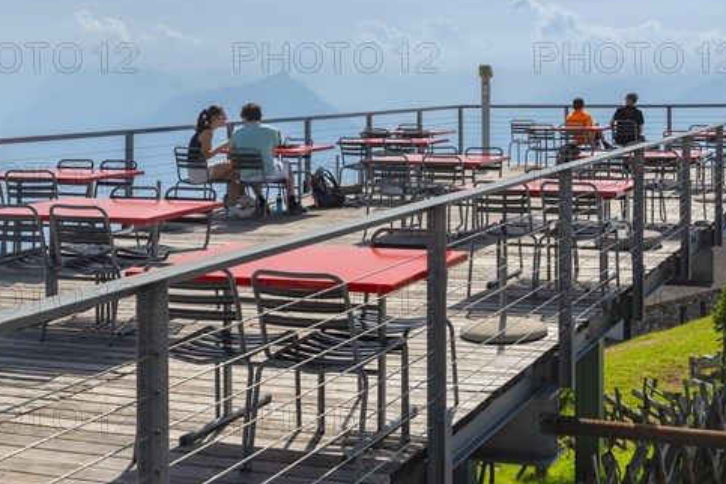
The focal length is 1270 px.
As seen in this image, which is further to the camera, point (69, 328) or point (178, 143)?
point (178, 143)

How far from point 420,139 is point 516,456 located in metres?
10.1

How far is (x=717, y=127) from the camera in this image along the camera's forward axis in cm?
1082

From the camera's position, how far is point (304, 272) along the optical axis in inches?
191

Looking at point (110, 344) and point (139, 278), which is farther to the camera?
point (110, 344)

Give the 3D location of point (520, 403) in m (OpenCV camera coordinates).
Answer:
(0.81, 0.82, 6.49)

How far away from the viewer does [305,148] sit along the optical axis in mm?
14587

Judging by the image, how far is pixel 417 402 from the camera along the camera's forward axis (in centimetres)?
564

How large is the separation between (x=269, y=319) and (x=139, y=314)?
1.75 meters

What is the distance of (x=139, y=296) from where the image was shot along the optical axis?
2969mm

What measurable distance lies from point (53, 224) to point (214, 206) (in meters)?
1.28

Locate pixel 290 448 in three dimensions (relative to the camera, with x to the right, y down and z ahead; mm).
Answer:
(-281, 805, 4969)

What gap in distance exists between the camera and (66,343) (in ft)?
23.5

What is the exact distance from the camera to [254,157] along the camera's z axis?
1224 centimetres

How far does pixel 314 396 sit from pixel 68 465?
135cm

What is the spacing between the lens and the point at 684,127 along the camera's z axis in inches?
708

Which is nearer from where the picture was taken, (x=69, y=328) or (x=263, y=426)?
(x=263, y=426)

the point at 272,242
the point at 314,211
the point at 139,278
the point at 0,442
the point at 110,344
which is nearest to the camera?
the point at 139,278

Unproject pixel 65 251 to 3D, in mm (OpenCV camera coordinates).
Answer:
(-1780, 58, 7625)

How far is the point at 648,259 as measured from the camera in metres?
9.97

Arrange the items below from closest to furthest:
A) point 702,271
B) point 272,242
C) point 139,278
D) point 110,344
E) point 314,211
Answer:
point 139,278 < point 272,242 < point 110,344 < point 702,271 < point 314,211

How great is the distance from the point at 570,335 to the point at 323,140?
1115 centimetres

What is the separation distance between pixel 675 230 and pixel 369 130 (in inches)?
286
